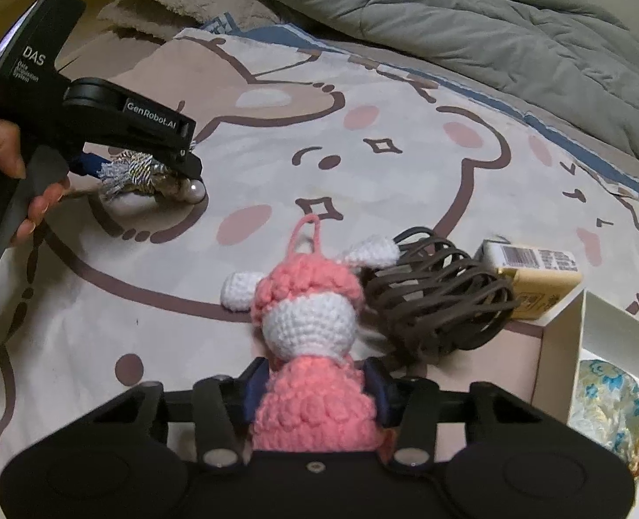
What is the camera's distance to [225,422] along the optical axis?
0.219 ft

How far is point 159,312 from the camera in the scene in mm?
184

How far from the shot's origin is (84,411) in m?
0.143

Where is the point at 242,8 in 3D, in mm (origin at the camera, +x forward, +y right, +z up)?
(471, -142, 479)

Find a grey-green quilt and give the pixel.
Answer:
[487,32]

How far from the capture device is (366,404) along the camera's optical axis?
10.1 cm

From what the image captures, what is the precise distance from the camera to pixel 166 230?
0.224m

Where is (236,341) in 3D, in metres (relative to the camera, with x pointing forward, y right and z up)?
(0.175, -0.046, -0.045)

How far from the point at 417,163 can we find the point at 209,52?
1.156 ft

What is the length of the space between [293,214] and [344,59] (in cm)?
27.4

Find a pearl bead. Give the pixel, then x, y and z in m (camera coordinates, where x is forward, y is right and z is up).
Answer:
[195, 192], at (0.239, -0.096, 0.053)

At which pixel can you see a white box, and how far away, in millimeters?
(566, 329), 149 millimeters

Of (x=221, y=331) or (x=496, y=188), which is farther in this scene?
(x=496, y=188)

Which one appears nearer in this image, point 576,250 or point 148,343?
point 148,343

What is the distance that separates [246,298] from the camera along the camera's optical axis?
0.179 m

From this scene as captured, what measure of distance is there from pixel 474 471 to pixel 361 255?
12.7 cm

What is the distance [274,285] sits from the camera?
140 millimetres

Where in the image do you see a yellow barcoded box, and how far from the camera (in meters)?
(535, 273), 0.154 meters

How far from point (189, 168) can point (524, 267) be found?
0.225 m

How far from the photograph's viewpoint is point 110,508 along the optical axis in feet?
0.109

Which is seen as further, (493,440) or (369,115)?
(369,115)

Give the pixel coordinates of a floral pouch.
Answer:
(605, 404)
